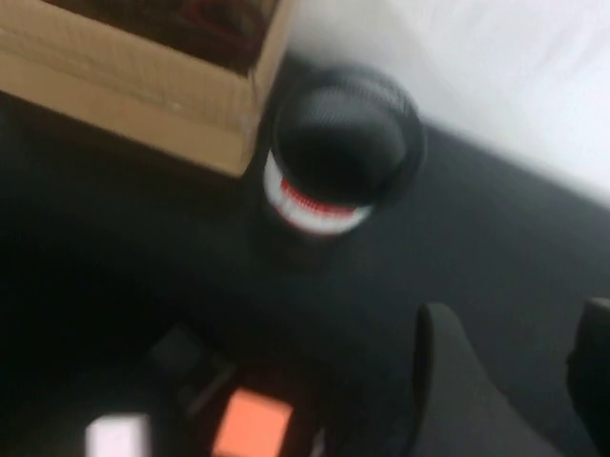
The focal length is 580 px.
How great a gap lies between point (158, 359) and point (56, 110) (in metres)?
0.204

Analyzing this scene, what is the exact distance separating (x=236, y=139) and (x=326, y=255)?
10.8cm

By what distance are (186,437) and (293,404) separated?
0.243ft

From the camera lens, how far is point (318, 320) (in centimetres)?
41.7

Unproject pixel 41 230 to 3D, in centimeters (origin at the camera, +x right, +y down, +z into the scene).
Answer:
(-18.6, -0.7, 41.5)

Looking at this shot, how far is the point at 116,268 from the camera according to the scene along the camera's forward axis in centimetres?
41.3

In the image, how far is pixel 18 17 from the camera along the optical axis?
35.0 cm

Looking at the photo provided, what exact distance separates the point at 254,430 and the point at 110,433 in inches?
3.73

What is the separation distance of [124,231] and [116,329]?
0.071 m

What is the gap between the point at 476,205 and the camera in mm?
451

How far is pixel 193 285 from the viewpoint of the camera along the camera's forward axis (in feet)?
1.364

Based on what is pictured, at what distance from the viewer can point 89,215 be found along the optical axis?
0.420 metres

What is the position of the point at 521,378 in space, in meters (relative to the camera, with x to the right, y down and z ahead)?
(0.159, 0.100, 0.423)

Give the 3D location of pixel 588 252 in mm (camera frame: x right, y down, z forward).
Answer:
(222, 9, 454)

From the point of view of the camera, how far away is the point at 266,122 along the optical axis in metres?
0.459

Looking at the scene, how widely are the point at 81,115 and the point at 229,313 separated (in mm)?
187

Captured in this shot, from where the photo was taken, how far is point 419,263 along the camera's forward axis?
43.5 cm

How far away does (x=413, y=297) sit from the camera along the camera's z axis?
42.8 centimetres
